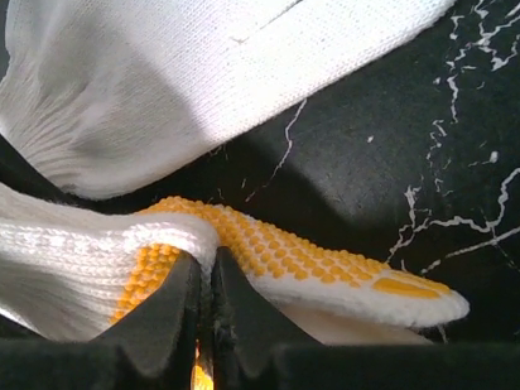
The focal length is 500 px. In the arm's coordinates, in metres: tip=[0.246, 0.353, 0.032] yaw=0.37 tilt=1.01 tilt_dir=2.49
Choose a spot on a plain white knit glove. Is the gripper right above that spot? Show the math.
Plain white knit glove: at (231, 0)
Where the gripper would land: (209, 258)
Error right in the picture ≈ 0.001 m
Error up in the picture ≈ 0.078 m
Picture right, in the arm's axes = (cos(yaw), sin(yaw)) = (cos(0.37), sin(0.37)) = (0.932, 0.362)
Picture up, in the arm's axes = (-sin(yaw), cos(yaw)) = (-0.362, 0.932)
Move = error right × picture right + error up × picture up = 0.001 × (0.932, 0.362) + 0.078 × (-0.362, 0.932) = (-0.027, 0.073) m
Goal = tip + move = (0.246, 0.353) + (-0.027, 0.073) = (0.219, 0.426) m
Length of the move = √((-0.027)² + 0.073²) = 0.078 m
Lined up (within 0.02 m)? 0.078 ≥ 0.02, so no
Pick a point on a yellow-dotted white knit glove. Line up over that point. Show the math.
Yellow-dotted white knit glove: at (318, 258)
Where the gripper would land: (209, 258)
Error right in the picture ≈ 0.035 m
Error up in the picture ≈ 0.005 m
Picture right, in the arm's axes = (cos(yaw), sin(yaw)) = (cos(0.37), sin(0.37)) = (0.932, 0.362)
Picture up, in the arm's axes = (-sin(yaw), cos(yaw)) = (-0.362, 0.932)
Move = error right × picture right + error up × picture up = 0.035 × (0.932, 0.362) + 0.005 × (-0.362, 0.932) = (0.031, 0.017) m
Goal = tip + move = (0.246, 0.353) + (0.031, 0.017) = (0.277, 0.370) m
Length of the move = √(0.031² + 0.017²) = 0.035 m
Already lined up (within 0.02 m)? 0.035 ≥ 0.02, so no
